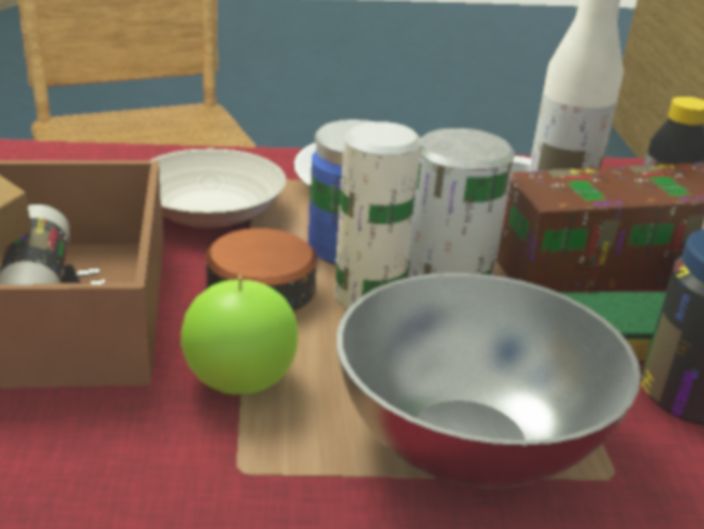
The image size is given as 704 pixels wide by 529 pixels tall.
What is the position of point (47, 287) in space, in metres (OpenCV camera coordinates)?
(-0.187, 0.014, 0.540)

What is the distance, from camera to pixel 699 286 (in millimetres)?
554

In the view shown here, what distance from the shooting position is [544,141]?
79.4cm

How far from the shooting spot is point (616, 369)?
53.9cm

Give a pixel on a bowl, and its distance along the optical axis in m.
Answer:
(484, 376), 0.597 m

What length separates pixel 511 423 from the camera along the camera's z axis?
568 mm

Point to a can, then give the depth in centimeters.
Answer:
[265, 263], 66.5 centimeters

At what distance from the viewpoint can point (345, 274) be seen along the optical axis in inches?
26.18

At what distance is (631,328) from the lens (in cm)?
63.9

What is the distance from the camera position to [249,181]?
0.84m

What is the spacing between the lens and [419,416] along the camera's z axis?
0.57 metres

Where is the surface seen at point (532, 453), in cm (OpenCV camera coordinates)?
(9.1, 9.6, 45.5)
